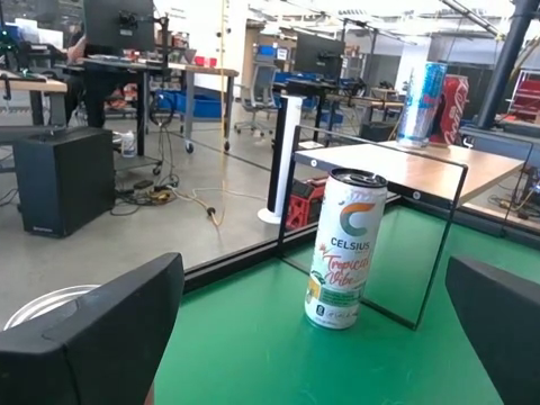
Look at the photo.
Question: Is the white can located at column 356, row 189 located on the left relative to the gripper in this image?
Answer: No

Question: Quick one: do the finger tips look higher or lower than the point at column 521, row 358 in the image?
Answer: The finger tips are higher in the image.

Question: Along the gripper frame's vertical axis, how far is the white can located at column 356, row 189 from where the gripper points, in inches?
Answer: Move the gripper 1.5 in down.

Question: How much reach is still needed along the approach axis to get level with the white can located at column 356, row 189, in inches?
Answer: I'd say 8.0 in.

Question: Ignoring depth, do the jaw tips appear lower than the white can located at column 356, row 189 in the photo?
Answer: Yes.

